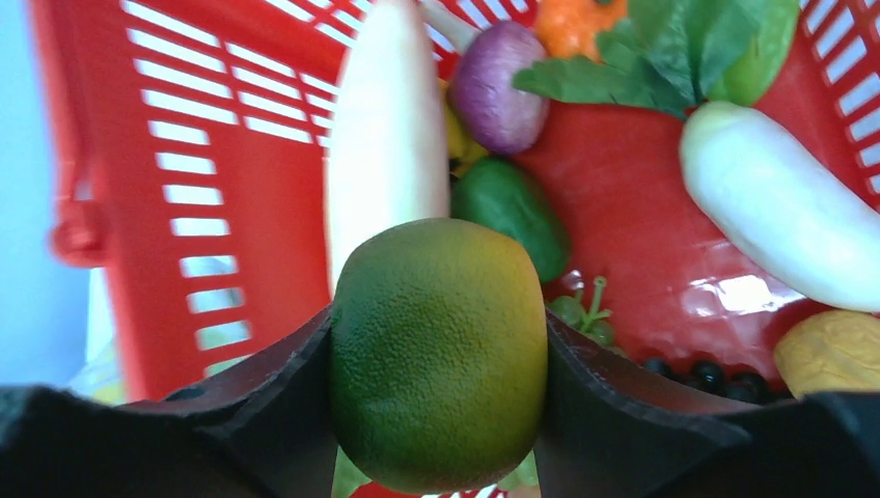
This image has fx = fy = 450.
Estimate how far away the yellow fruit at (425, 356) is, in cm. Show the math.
Actual size ~ 4.9 cm
Endpoints: (331, 356), (546, 356)
Apparent size = 546 - 331 = 215 px
Depth = focal length * actual size / apparent size = 450 * 4.9 / 215 = 10.3 cm
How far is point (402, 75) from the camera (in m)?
0.235
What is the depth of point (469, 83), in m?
0.247
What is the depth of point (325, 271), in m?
0.248
